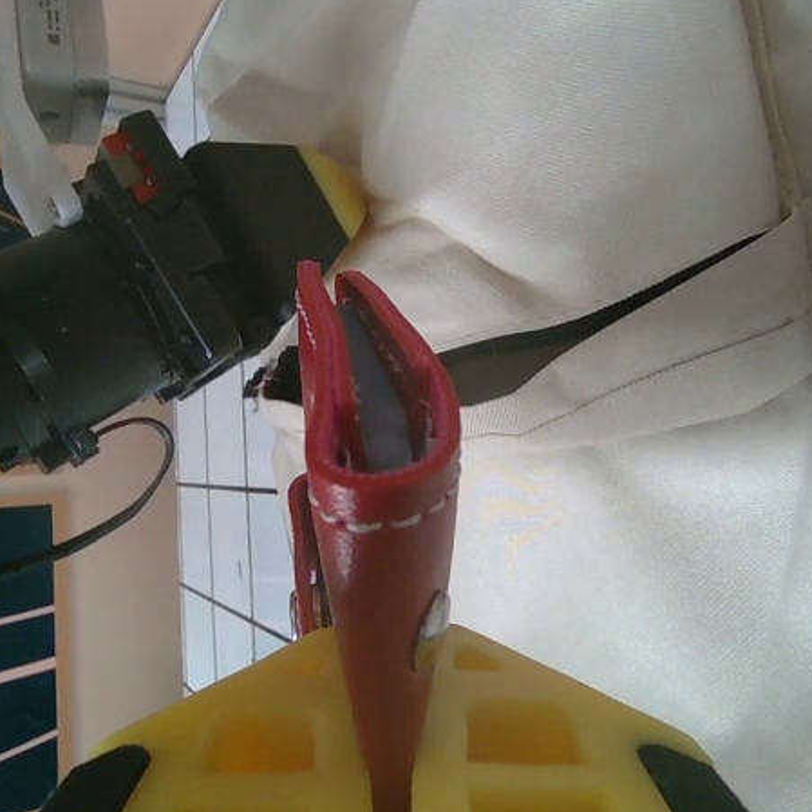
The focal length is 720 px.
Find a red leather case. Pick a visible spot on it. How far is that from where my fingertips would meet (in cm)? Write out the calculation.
Where the fingertips would meet: at (389, 670), depth ≈ 9.3 cm
Red leather case: at (371, 503), depth ≈ 5.2 cm
Ahead = object depth − fingertip depth = 5.2 − 9.3 = -4.1 cm
Right of the fingertips ≈ -0.2 cm
Down from the fingertips ≈ -2.7 cm
Total distance = √(ahead² + right² + down²) = √((-4.1)² + (-0.2)² + (-2.7)²) = 4.9 cm
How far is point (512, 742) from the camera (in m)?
0.071
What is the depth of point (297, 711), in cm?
7.0
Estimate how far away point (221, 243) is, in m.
0.217
